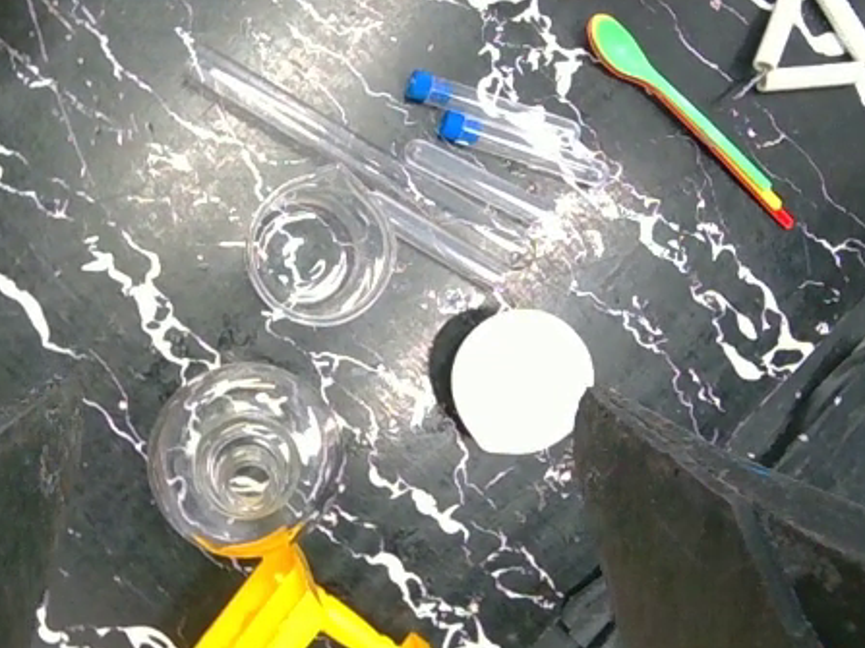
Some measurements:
Q1. On screen, must the blue cap @ (451, 128) move down or up to reach the white lid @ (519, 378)?
A1. down

Q2. which way from the gripper is the white lid in the image, left or right?
A2. right

Q3. Which sideways direction should the gripper take to line up with the blue cap @ (451, 128)?
A3. right

Q4. Does forward motion of 490 millimeters put the gripper's fingertips on the far side of the point level with the blue cap @ (451, 128)?
A4. Yes.

